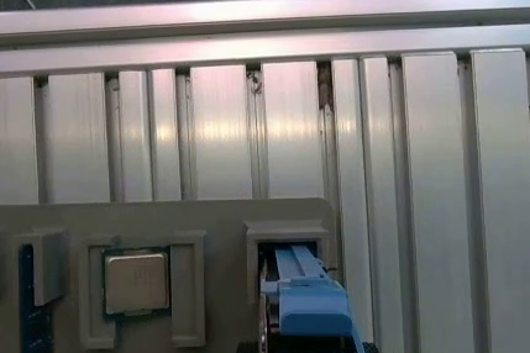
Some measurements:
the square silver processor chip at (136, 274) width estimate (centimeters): 3.1
